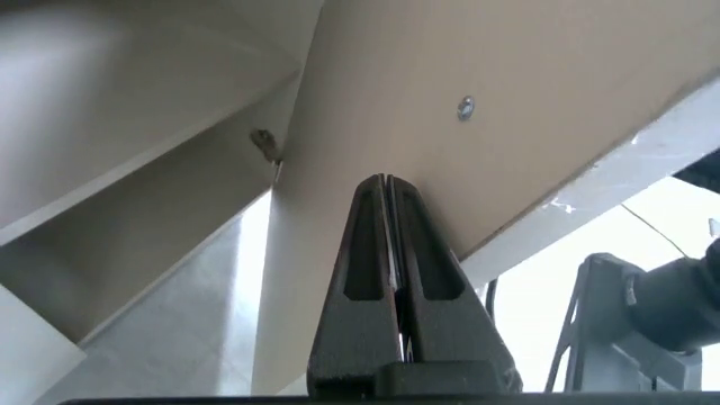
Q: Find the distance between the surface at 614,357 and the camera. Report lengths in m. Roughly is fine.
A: 0.34 m
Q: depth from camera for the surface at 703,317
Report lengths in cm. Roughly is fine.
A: 33 cm
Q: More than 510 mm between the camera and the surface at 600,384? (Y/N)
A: N
